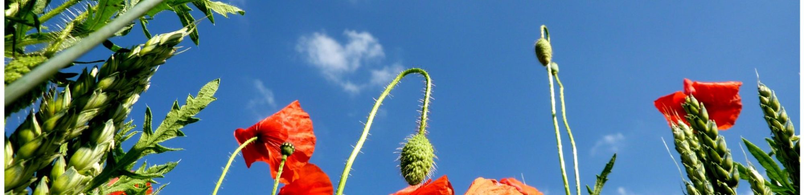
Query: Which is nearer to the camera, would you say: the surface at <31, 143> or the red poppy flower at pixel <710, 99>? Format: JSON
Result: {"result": "surface at <31, 143>"}
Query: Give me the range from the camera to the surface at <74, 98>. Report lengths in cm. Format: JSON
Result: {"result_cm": 20.4}
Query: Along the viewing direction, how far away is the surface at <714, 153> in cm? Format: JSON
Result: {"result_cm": 28.4}
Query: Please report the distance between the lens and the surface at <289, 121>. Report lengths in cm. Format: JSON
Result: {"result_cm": 44.7}
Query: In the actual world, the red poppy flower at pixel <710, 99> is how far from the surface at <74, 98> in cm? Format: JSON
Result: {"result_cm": 38.5}
